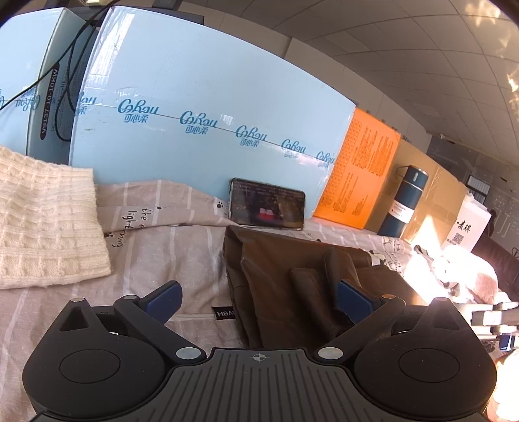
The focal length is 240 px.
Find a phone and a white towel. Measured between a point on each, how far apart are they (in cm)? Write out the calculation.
Phone: at (256, 204), depth ≈ 39.2 cm
White towel: at (60, 208), depth ≈ 16.4 cm
Gap across the image ≈ 17.7 cm
Depth gap = 39.2 - 16.4 = 22.8 cm
Total distance = √(gap across the image² + depth gap²) = √(17.7² + 22.8²) = 28.9 cm
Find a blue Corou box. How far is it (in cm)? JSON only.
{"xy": [182, 101], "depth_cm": 27.8}
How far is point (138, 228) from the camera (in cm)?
25.2
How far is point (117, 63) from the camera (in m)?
0.208
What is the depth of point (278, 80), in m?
0.324
